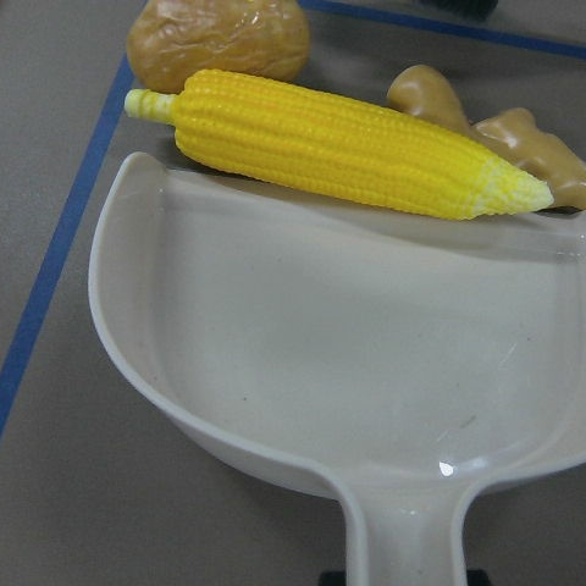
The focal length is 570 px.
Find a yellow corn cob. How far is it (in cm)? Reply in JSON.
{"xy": [289, 134], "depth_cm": 25.8}
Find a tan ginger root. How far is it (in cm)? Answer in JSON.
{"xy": [419, 92], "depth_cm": 28.7}
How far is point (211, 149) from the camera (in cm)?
26.7
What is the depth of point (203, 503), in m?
0.237
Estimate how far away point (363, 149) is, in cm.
25.2
